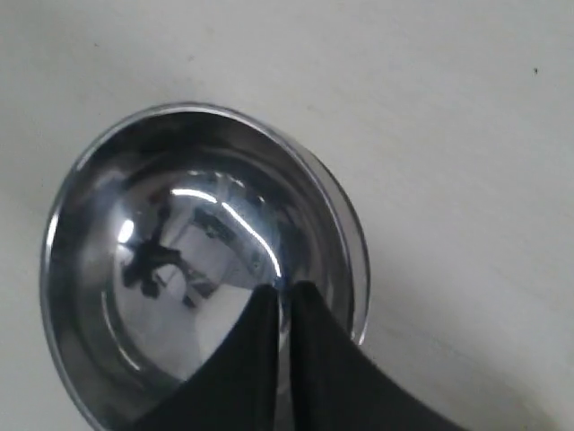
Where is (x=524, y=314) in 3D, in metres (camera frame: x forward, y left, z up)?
(0.217, -0.116, -0.057)

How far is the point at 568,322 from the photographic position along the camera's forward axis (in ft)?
0.697

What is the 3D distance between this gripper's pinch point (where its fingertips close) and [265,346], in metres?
0.036

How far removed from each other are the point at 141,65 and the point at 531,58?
0.730ft

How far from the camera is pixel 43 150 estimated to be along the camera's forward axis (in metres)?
0.287

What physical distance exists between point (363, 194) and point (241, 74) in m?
0.101

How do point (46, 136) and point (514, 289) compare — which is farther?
point (46, 136)

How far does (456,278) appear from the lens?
0.225 m

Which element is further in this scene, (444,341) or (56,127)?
(56,127)

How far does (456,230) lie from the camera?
228 millimetres

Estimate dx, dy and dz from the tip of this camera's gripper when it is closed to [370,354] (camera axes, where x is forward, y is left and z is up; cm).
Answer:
(11.0, -4.5, -4.9)

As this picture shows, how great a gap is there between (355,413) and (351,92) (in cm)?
20.7

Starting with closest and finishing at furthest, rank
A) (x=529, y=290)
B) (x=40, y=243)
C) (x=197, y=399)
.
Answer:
(x=197, y=399) → (x=529, y=290) → (x=40, y=243)

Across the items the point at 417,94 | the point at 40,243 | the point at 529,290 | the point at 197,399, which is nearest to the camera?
the point at 197,399

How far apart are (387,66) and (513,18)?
68 millimetres

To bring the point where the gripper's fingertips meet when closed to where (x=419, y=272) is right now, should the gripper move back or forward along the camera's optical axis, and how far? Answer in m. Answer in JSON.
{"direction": "forward", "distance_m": 0.109}

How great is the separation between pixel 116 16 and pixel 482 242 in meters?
0.257

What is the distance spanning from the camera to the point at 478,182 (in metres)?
0.228

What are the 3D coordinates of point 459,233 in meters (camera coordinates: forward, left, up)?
(0.227, -0.089, -0.018)

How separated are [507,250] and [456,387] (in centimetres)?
7.2

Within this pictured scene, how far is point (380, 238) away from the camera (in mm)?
235

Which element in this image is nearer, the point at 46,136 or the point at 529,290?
the point at 529,290

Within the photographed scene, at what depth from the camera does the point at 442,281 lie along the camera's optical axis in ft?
0.743

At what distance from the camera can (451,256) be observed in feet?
0.745

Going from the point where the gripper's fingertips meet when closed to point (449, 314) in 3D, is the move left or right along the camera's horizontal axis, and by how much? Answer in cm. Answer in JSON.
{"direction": "right", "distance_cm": 8.3}

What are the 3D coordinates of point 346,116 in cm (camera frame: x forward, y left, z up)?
(24.7, -3.4, 4.5)

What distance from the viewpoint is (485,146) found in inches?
9.04
